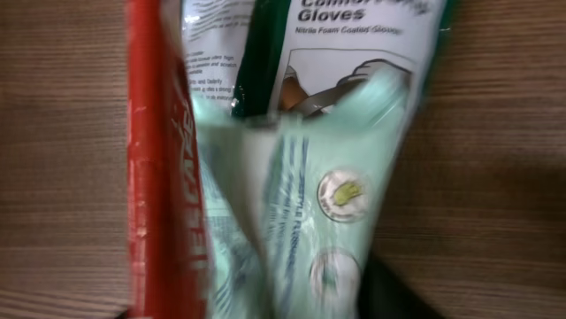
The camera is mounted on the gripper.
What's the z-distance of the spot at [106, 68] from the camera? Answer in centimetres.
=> Looks like 17.5 centimetres.
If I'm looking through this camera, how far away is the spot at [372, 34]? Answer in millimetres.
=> About 132 millimetres from the camera.
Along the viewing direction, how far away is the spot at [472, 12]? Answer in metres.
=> Somewhere near 0.146 metres.
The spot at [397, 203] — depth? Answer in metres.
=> Somewhere near 0.150 metres.
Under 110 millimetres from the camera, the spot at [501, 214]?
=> No
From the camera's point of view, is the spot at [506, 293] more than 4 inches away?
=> Yes
